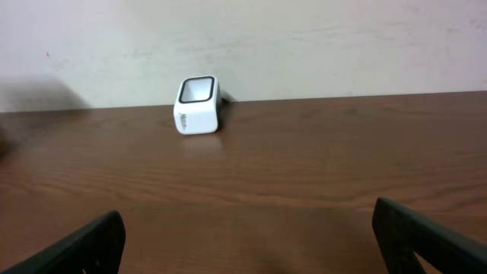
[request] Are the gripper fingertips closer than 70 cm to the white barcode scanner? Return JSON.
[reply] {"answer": true}
